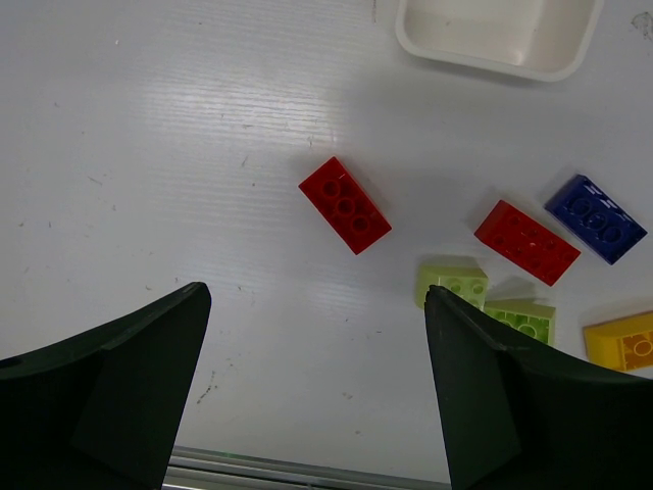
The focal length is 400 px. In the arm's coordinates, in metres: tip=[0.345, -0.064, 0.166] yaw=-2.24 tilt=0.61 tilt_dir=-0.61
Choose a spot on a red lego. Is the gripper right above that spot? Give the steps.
Red lego: at (332, 189)
Spot straight below the gripper: (326, 221)
Offset right in the picture ~ 0.005 m
Offset up in the picture ~ 0.022 m
Picture right, in the arm's axes = (cos(yaw), sin(yaw)) = (cos(-2.24), sin(-2.24)) = (-0.620, -0.784)
Picture up, in the arm's axes = (-sin(yaw), cos(yaw)) = (0.784, -0.620)
Move = offset right * picture right + offset up * picture up = 0.005 * (-0.620, -0.784) + 0.022 * (0.784, -0.620) = (0.014, -0.018) m
New position = tip + move = (0.345, -0.064) + (0.014, -0.018) = (0.359, -0.082) m
Distance to move = sqrt(0.014**2 + (-0.018)**2) = 0.023 m
Lined up (within 0.02 m)? 0.023 >= 0.02, so no
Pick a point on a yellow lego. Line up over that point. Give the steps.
Yellow lego: at (619, 344)
Spot straight below the gripper: (326, 221)
Offset right in the picture ~ 0.219 m
Offset up in the picture ~ -0.090 m
Picture right, in the arm's axes = (cos(yaw), sin(yaw)) = (cos(-2.24), sin(-2.24)) = (-0.620, -0.784)
Picture up, in the arm's axes = (-sin(yaw), cos(yaw)) = (0.784, -0.620)
Move = offset right * picture right + offset up * picture up = 0.219 * (-0.620, -0.784) + (-0.090) * (0.784, -0.620) = (-0.206, -0.116) m
New position = tip + move = (0.345, -0.064) + (-0.206, -0.116) = (0.139, -0.180) m
Distance to move = sqrt((-0.206)**2 + (-0.116)**2) = 0.236 m
Lined up before the move (within 0.02 m)? 0.236 >= 0.02, so no
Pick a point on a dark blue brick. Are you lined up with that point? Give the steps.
Dark blue brick: at (582, 204)
Spot straight below the gripper: (326, 221)
Offset right in the picture ~ 0.178 m
Offset up in the picture ~ 0.012 m
Picture right, in the arm's axes = (cos(yaw), sin(yaw)) = (cos(-2.24), sin(-2.24)) = (-0.620, -0.784)
Picture up, in the arm's axes = (-sin(yaw), cos(yaw)) = (0.784, -0.620)
Move = offset right * picture right + offset up * picture up = 0.178 * (-0.620, -0.784) + 0.012 * (0.784, -0.620) = (-0.101, -0.147) m
New position = tip + move = (0.345, -0.064) + (-0.101, -0.147) = (0.244, -0.211) m
Distance to move = sqrt((-0.101)**2 + (-0.147)**2) = 0.178 m
Lined up (within 0.02 m)? 0.178 >= 0.02, so no
